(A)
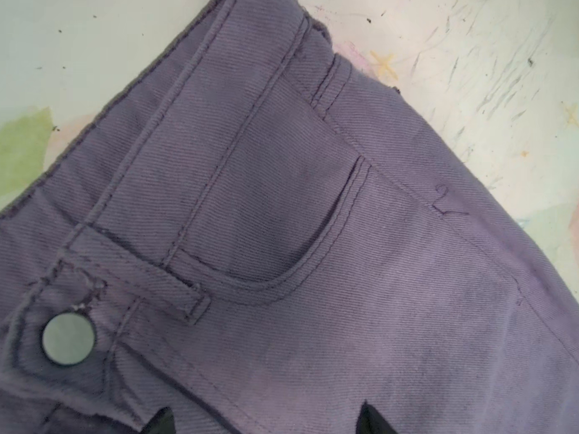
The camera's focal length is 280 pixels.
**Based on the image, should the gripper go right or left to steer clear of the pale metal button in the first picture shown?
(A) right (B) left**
A

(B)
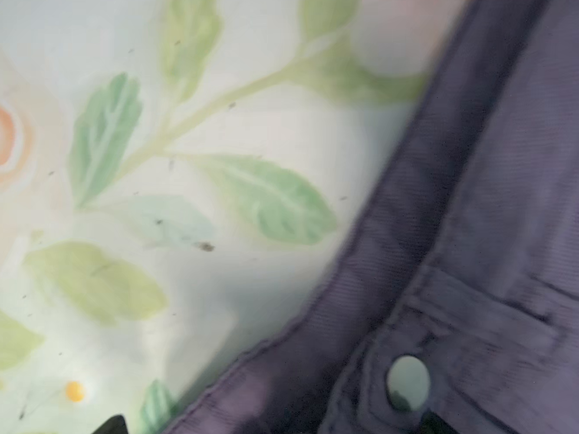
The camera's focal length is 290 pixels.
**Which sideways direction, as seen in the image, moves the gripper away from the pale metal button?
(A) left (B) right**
A

